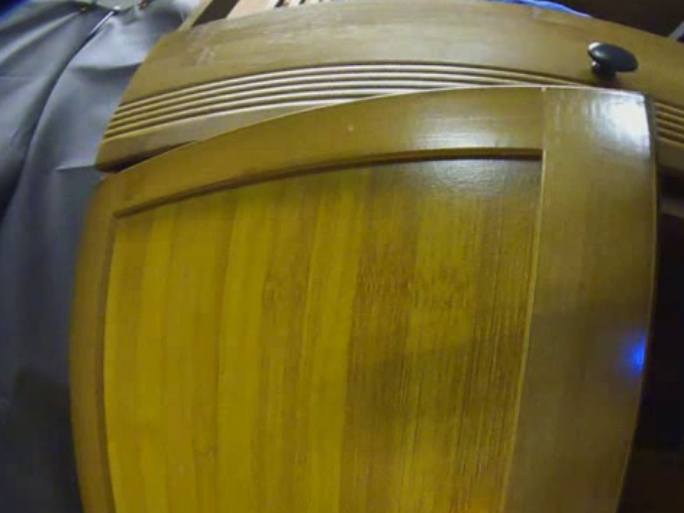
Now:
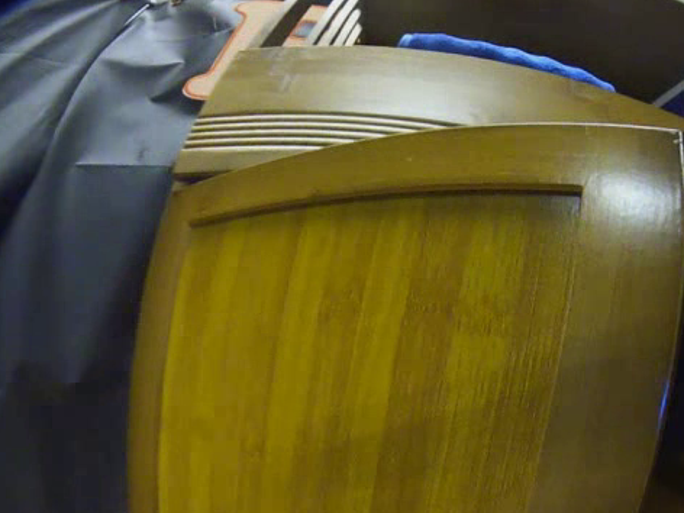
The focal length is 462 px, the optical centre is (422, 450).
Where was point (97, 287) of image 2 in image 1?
hidden
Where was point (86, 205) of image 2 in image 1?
[69, 207]
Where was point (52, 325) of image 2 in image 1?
[49, 329]
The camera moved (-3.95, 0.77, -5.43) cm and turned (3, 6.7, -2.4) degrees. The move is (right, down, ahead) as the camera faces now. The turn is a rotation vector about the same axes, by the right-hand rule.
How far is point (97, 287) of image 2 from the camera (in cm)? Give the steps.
Match in image 1: hidden, so can't triangulate
Depth by eye ≈ 45.8 cm
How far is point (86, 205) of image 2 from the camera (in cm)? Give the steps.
Match in image 1: (69, 207)
Lens distortion: too large to triangulate
Depth by eye ≈ 40.8 cm
